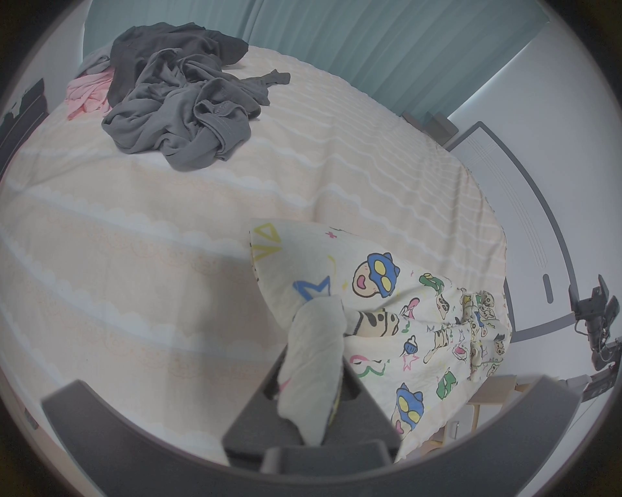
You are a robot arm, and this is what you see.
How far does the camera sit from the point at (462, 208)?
51.4 cm.
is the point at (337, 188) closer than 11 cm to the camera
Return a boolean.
False
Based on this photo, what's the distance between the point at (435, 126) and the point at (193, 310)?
188.1 cm.
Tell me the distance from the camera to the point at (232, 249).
13.4 cm.
